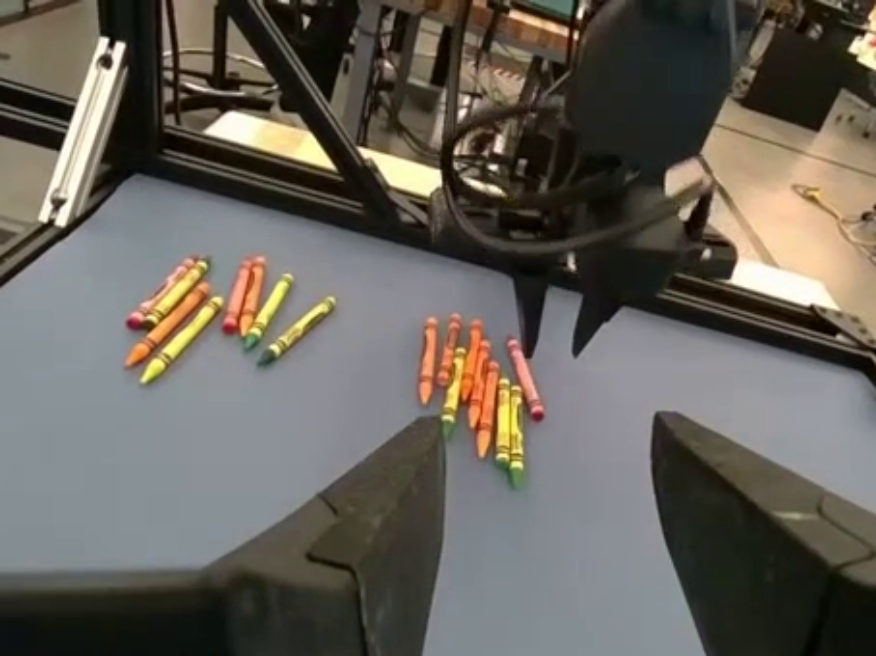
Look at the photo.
**Before grasping, the arm should get the yellow-green crayon at pixel (184, 338) into the image centre. Should the camera yaw left or right?
[a] right
[b] left**
[b] left

**If grasping right here misses the yellow-green crayon at pixel (184, 338), should the retry be further to the right or left in the camera view?
[a] left
[b] right**
[a] left

**If the orange crayon at pixel (191, 300) were slid sideways to the farther side edge of the photo, which edge would it reach, right or left?
[a] right
[b] left**
[a] right

